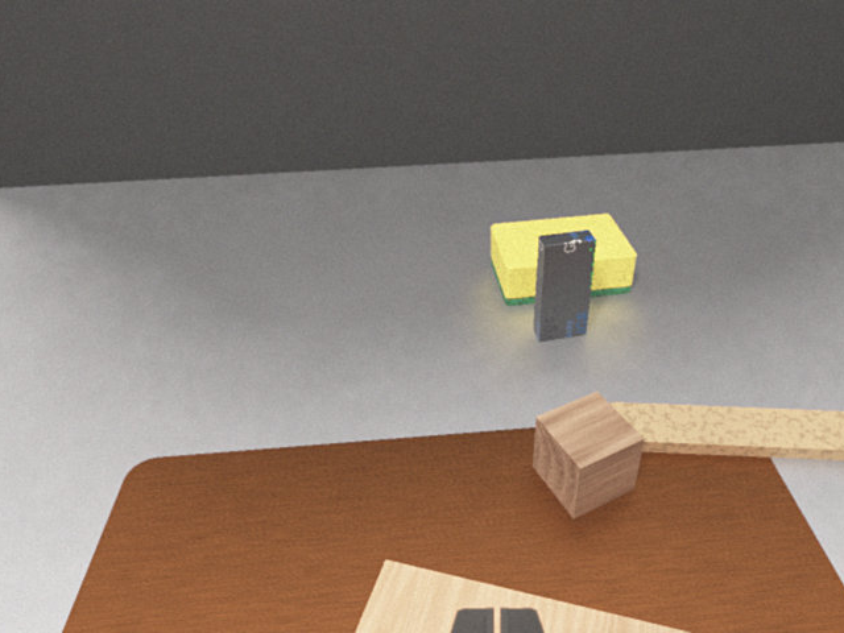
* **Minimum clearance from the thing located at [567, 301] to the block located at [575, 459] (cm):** 9
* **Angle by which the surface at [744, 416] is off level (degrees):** 0
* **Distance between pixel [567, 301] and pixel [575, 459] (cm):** 15
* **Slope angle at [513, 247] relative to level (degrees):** 0
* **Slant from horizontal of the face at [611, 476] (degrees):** 90
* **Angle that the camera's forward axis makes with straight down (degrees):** 53
